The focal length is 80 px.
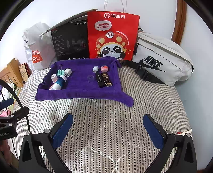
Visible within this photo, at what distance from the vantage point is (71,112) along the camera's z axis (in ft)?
0.80

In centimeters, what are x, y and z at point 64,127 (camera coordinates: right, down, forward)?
(-4.8, 4.1, 7.3)

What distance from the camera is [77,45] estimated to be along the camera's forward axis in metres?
0.36

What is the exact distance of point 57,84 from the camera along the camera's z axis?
0.876ft

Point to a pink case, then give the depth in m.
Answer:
(104, 68), 0.355 m

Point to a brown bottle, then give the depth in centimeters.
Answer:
[106, 79], 32.2 centimeters

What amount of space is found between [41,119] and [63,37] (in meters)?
0.39

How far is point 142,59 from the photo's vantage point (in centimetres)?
36.1

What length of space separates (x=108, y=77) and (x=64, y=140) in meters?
0.29

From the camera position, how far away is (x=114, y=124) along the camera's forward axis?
22.7 cm

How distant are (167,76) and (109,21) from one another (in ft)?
1.19

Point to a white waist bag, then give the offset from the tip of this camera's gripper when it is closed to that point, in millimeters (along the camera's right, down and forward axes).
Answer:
(162, 58), offset (242, -178, 158)

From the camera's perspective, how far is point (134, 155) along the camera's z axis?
0.16 meters

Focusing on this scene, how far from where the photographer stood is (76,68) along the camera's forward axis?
0.38 meters

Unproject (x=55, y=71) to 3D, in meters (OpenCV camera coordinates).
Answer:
(-0.275, -0.100, 0.356)

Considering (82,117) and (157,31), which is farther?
(157,31)

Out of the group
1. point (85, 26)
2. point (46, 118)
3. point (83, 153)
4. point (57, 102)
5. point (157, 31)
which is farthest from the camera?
point (157, 31)

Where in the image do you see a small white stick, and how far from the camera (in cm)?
[95,69], 35.0 cm

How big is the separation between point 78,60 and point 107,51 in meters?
0.15

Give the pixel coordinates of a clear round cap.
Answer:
[90, 78]

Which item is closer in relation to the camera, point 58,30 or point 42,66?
point 58,30

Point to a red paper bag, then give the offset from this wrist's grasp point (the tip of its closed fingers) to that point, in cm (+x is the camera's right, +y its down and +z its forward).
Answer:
(113, 36), offset (2.2, -28.5, 18.6)

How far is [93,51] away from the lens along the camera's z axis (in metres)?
0.38
